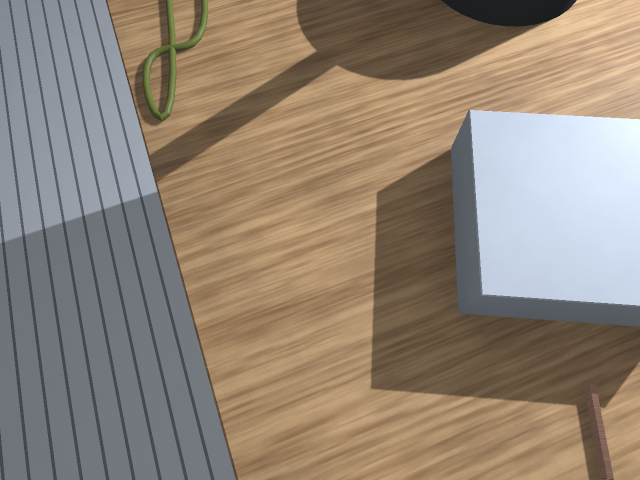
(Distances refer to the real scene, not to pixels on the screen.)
- Pixel (134, 295) from pixel (4, 211), distance?
- 0.486 meters
- How far apart are pixel (455, 236) and pixel (428, 233) in real space, point to point?
- 0.021 meters
- Is pixel (639, 198) less than 0.1 meters from the camera?
- nope
